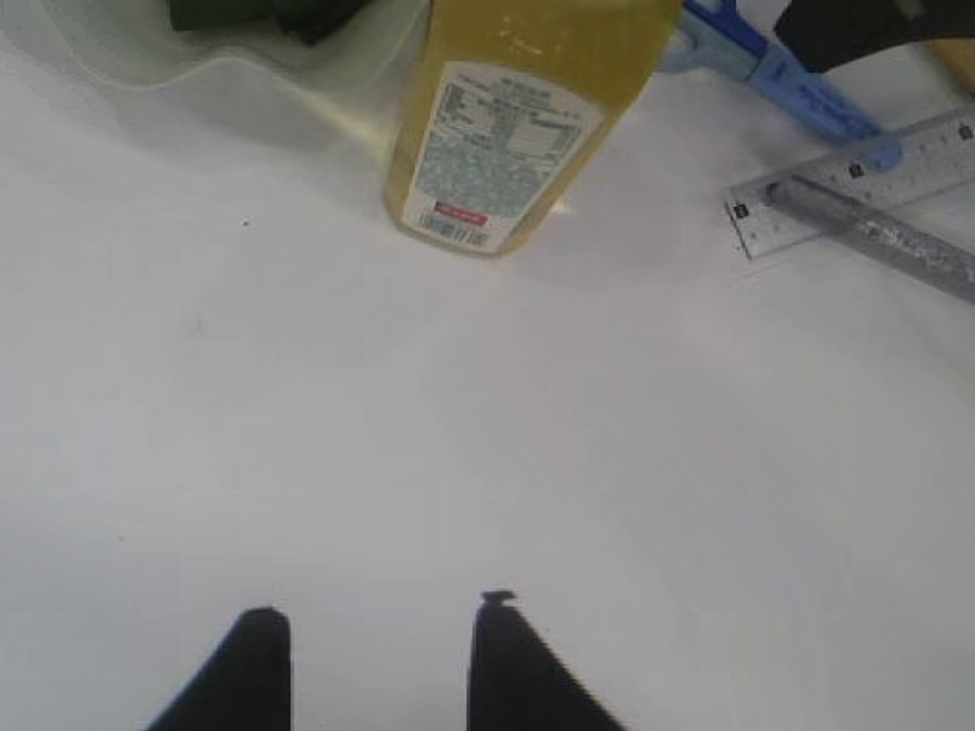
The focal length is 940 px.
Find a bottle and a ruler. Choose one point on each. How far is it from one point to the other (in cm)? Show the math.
Bottle: pixel (515, 115), depth ~ 24.8 cm
Ruler: pixel (851, 184), depth ~ 37.3 cm
Offset in the image plane ~ 15.3 cm
Depth offset = 37.3 - 24.8 = 12.5 cm
Total distance = sqrt(offset in the image plane**2 + depth offset**2) = sqrt(15.3**2 + 12.5**2) = 19.8 cm
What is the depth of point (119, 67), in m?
0.302
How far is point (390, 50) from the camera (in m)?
0.308
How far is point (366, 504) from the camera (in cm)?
33.9
